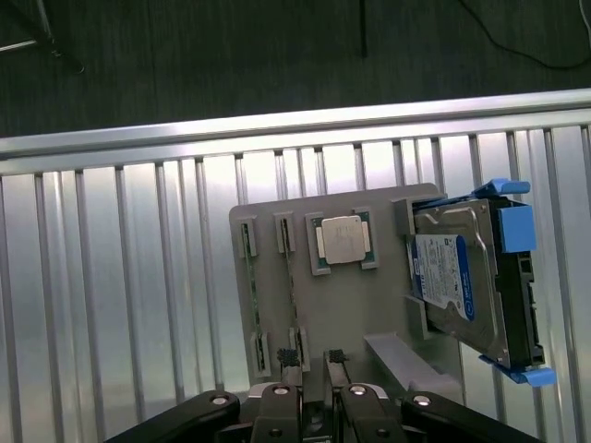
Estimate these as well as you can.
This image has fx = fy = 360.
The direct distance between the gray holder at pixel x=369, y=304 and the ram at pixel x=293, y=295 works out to 75 mm.
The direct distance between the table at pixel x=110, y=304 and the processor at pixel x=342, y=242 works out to 234 mm.
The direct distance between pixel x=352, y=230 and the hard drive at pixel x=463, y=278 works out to 117 mm.
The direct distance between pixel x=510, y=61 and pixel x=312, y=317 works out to 1350 mm.
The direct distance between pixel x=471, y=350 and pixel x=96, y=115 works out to 1270 mm.
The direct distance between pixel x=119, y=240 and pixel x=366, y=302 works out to 249 mm.
